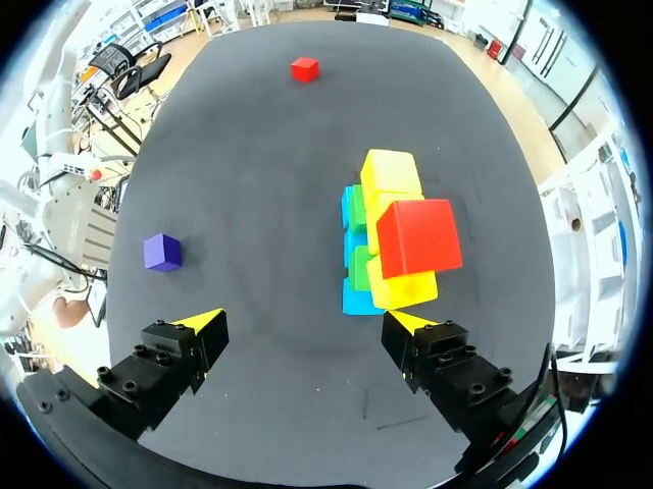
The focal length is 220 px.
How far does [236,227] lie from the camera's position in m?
0.21

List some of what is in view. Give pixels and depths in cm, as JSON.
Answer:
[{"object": "purple cube", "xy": [161, 252], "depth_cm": 17.1}]

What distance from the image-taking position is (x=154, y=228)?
0.690 ft

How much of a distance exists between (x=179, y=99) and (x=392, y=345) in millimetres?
457

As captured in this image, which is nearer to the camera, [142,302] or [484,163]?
[142,302]

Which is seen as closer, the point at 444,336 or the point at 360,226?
the point at 444,336

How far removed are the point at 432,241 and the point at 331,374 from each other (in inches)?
6.10

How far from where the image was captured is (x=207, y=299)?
18.8 centimetres

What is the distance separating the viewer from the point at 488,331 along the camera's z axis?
16.3 cm

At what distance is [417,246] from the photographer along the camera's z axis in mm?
76

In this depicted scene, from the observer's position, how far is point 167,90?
4.676ft

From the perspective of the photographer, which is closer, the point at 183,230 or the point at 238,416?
the point at 238,416

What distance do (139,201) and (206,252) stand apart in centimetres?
14.7

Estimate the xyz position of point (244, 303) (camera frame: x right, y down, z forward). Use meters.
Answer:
(-0.064, 0.061, 0.187)

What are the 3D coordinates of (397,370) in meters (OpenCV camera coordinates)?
(0.079, 0.125, 0.163)

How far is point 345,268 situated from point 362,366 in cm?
9.4

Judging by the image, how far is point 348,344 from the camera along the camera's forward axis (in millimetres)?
173

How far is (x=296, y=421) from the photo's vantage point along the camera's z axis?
0.502ft
